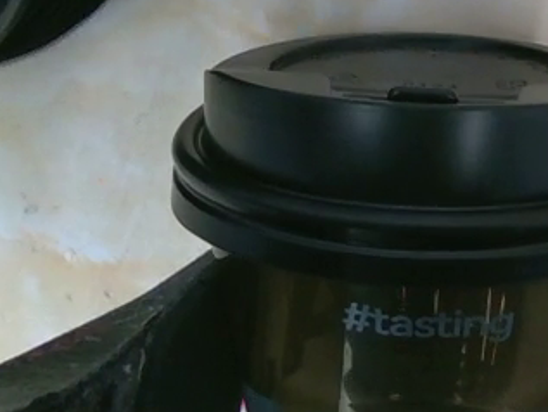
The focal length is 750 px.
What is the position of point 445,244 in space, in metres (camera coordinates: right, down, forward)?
(0.022, 0.005, 0.093)

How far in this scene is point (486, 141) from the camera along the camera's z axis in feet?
0.302

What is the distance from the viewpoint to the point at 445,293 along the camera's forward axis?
0.099 metres

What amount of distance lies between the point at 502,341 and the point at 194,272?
0.167 feet

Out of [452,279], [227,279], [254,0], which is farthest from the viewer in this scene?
[254,0]

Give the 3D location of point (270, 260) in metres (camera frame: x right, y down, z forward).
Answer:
(0.000, 0.007, 0.102)

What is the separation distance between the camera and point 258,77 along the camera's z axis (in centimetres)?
11.3

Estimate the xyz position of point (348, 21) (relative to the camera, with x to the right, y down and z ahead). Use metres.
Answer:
(0.017, -0.043, 0.174)

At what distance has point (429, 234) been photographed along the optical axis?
0.093 m

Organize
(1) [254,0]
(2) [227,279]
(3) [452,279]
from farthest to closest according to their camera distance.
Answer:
1. (1) [254,0]
2. (2) [227,279]
3. (3) [452,279]

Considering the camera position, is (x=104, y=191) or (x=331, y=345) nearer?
(x=331, y=345)

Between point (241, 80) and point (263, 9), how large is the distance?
0.075 m

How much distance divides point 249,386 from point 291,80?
0.049 meters

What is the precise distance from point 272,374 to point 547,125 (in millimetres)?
56

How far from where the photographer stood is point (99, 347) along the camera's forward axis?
0.320 ft

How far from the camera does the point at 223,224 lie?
10.5 centimetres

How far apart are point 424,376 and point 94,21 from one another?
11.9cm

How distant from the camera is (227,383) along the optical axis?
0.126m

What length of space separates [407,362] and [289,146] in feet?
0.111

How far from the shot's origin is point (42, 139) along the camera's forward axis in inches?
7.52

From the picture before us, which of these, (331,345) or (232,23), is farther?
(232,23)

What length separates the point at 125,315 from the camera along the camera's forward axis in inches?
4.29

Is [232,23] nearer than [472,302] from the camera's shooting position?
No
